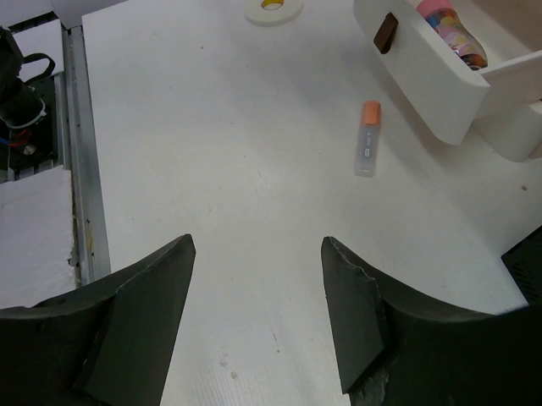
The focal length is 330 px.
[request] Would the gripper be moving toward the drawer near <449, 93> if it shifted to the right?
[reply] yep
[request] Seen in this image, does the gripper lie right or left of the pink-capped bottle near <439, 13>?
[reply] left
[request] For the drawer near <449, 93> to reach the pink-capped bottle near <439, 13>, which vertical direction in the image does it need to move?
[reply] up
